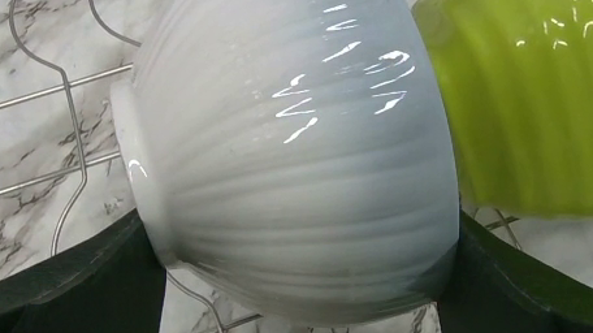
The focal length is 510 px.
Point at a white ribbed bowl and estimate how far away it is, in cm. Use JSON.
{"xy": [280, 120], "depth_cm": 9.9}
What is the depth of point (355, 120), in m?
0.098
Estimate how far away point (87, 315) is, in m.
0.089
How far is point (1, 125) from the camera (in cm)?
27.7
